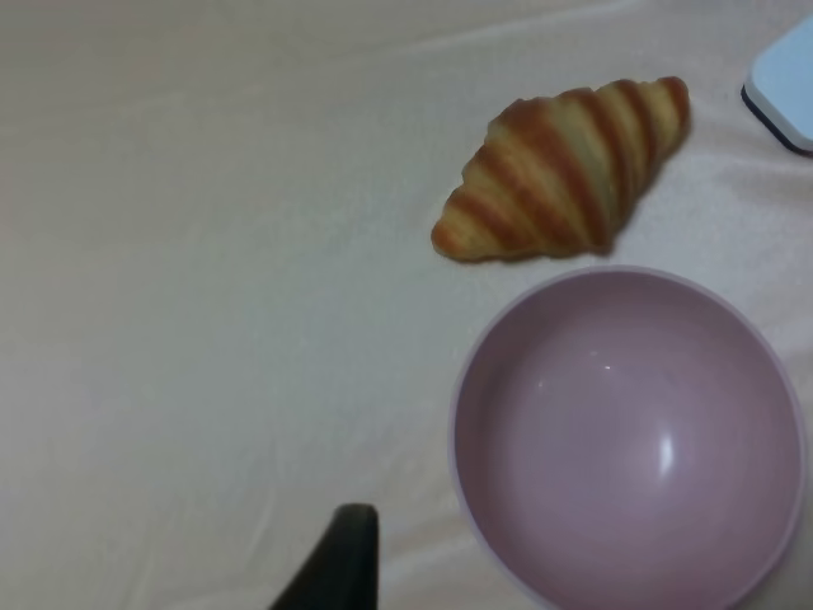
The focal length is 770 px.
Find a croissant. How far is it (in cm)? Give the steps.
Position in the image: (565, 169)
Edge pixels: (551, 98), (572, 256)
Span in pixels = √((572 - 551)² + (256 - 98)²) = 159 px
Actual span ≈ 7.9 cm
Distance = focal length × actual span / span in pixels = 770 × 7.9 / 159 = 38.3 cm
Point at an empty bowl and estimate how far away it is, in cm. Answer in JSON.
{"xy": [629, 439], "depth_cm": 36.6}
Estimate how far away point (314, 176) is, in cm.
41.6
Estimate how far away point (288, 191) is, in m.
0.41
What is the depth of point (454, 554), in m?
0.37
